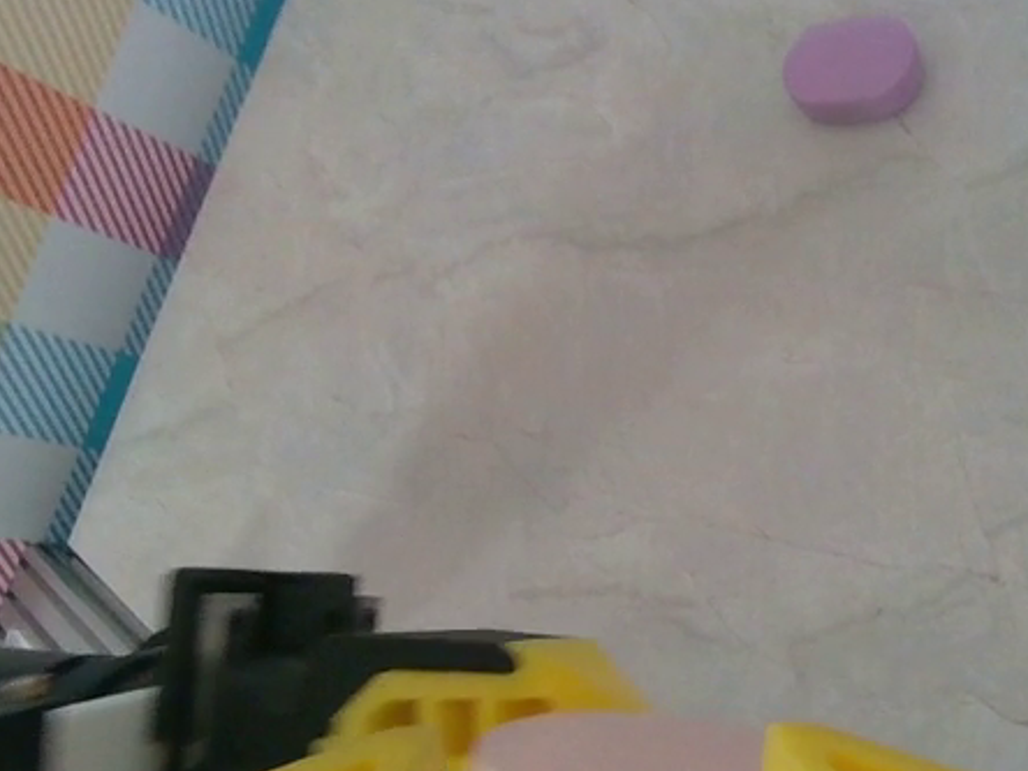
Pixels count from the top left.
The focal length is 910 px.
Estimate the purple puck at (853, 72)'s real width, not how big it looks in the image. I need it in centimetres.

approximately 5.9 cm

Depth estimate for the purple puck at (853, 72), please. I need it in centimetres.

approximately 39.8 cm

